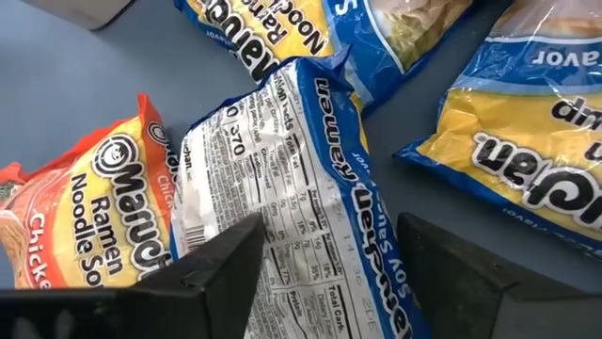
Q: Which of the image's two halves, right or left, should you print if you want the orange packet at pixel (85,217) out of the print? Return JSON.
A: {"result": "right"}
Q: Moving rightward in the image from the blue packet at pixel (293,179), is the gripper heading away from or toward the orange packet at pixel (85,217)? Return JSON.
A: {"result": "away from"}
